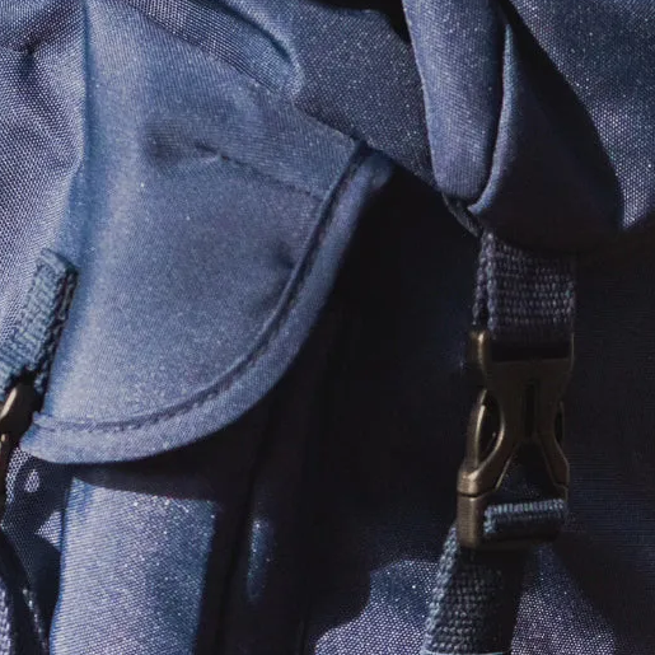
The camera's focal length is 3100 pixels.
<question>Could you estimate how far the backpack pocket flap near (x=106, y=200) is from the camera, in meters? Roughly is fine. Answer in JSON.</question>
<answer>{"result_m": 0.82}</answer>
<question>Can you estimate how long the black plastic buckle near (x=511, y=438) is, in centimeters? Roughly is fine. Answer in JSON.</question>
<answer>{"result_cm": 5}</answer>
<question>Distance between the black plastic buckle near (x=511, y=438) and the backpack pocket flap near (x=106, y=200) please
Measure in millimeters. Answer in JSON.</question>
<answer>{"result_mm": 124}</answer>
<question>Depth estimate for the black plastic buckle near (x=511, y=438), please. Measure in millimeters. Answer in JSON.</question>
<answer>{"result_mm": 812}</answer>
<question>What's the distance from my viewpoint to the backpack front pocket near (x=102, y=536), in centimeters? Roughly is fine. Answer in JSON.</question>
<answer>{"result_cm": 83}</answer>
